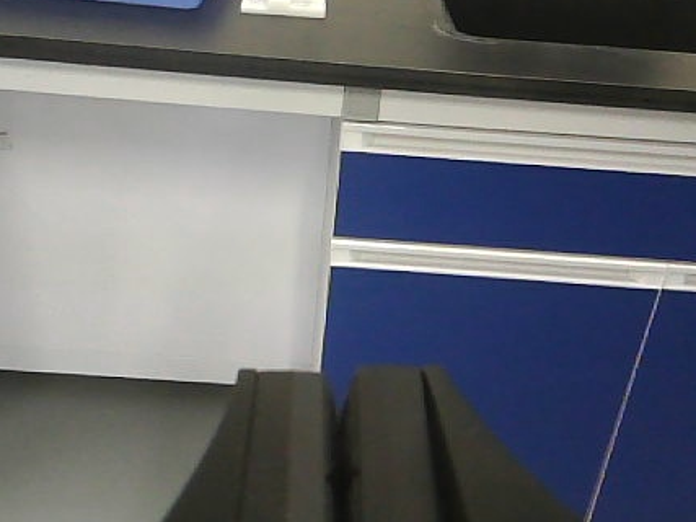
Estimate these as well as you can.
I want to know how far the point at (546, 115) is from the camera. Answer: 33.1 inches
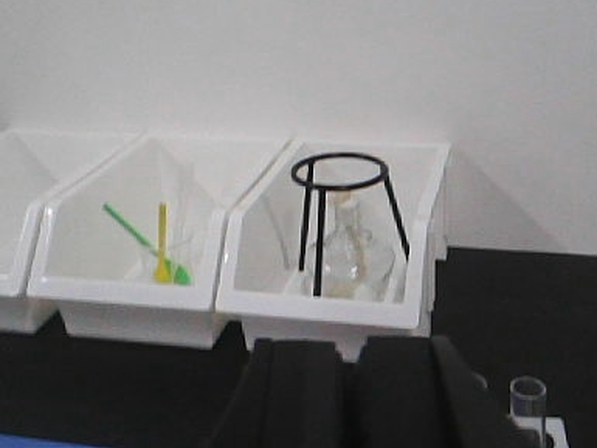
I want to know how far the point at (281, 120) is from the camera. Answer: 30.1 inches
